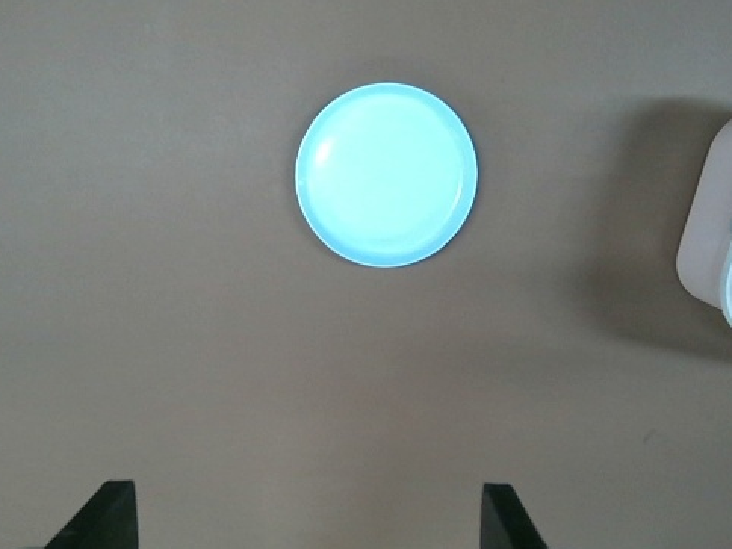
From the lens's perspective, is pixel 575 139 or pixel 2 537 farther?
pixel 2 537

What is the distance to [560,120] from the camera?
61.3cm

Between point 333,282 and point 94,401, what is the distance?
1.030 feet

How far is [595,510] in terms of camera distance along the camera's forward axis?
676mm

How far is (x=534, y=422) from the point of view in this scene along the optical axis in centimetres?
66.1

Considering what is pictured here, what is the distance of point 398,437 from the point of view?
666 mm

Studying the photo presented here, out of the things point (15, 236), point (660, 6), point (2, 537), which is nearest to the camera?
point (660, 6)

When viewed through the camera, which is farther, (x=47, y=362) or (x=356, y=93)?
(x=47, y=362)

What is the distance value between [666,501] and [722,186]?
365mm

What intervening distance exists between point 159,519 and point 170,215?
1.199ft

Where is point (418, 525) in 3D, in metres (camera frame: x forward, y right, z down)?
(0.682, 0.061, 0.296)

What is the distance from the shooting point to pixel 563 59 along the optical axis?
1.984 ft

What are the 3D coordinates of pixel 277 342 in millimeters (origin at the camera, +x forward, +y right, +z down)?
(651, -99, 76)

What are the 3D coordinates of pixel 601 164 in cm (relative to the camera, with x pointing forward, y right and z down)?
(61.9, 24.4, -11.4)

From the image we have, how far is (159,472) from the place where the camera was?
0.676m

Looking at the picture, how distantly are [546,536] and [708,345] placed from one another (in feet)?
0.928

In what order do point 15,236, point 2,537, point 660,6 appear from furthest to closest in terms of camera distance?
point 2,537 > point 15,236 > point 660,6

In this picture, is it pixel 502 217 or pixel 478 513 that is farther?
pixel 478 513

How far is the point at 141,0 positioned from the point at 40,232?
270 millimetres

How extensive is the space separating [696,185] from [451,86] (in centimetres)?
27.5

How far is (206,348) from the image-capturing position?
2.143 ft

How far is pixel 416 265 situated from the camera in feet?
2.089

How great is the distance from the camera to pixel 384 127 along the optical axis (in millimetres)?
610
